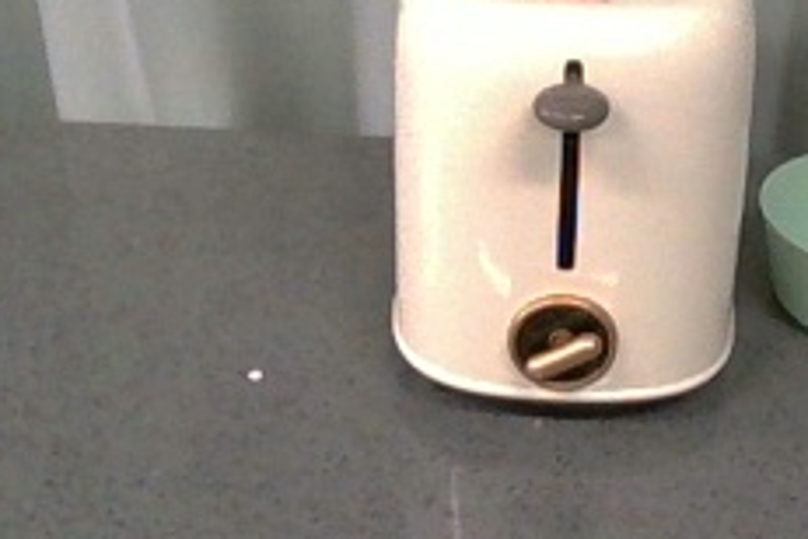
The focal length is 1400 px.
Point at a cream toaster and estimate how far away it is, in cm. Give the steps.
Position in the image: (568, 99)
Endpoints: (395, 128), (745, 133)
Size in pixels = √((745 − 395)² + (133 − 128)²) = 350 px
Physical size ≈ 12.2 cm
Depth = focal length × physical size ÷ size in pixels = 1400 × 12.2 ÷ 350 = 48.8 cm
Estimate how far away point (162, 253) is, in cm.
65.7
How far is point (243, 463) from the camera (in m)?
0.517
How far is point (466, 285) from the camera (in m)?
0.505
